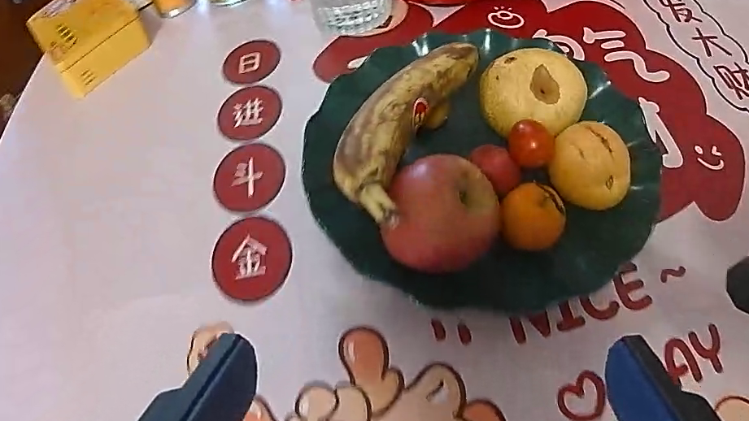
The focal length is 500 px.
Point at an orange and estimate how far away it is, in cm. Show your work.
Position in the image: (533, 217)
Edge pixels: (533, 182), (533, 250)
Size in the image = 250 - 182 = 68 px
Physical size ≈ 3.9 cm
Depth = focal length × physical size / size in the image = 500 × 3.9 / 68 = 28.7 cm
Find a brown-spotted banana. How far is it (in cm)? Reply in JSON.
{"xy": [411, 99], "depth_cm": 29.5}
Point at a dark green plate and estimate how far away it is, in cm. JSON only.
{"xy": [516, 283], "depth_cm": 28.1}
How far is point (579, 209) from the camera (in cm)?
31.3
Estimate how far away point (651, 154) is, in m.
0.317
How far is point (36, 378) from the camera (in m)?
0.254
